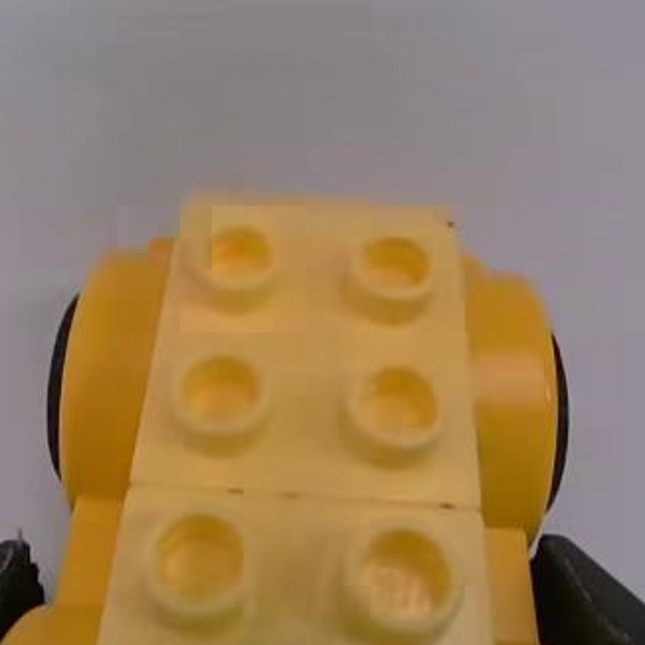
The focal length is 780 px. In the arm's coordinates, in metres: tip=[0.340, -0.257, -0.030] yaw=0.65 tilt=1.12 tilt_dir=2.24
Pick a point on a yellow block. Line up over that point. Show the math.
Yellow block: at (311, 636)
Spot straight below the gripper: (264, 588)
Gap right in the picture: about 0.005 m
Gap up in the picture: about -0.015 m
Picture right, in the arm's axes = (cos(yaw), sin(yaw)) = (cos(0.65), sin(0.65)) = (0.796, 0.605)
Picture up, in the arm's axes = (-sin(yaw), cos(yaw)) = (-0.605, 0.796)
Move = gap right * picture right + gap up * picture up = 0.005 * (0.796, 0.605) + (-0.015) * (-0.605, 0.796) = (0.013, -0.009) m
Goal = tip + move = (0.340, -0.257) + (0.013, -0.009) = (0.353, -0.266) m
Distance to move = sqrt(0.013^2 + (-0.009)^2) = 0.016 m
Lined up before the move (within 0.02 m)? 0.016 < 0.02, so yes
